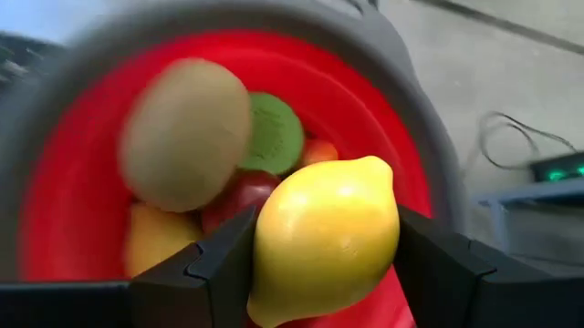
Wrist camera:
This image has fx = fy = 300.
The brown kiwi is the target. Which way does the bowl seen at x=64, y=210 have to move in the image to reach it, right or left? right
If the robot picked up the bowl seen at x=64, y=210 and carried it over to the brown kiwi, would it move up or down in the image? up
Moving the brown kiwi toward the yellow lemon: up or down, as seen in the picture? down
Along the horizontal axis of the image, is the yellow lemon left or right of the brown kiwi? right
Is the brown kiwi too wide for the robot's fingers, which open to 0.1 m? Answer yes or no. no
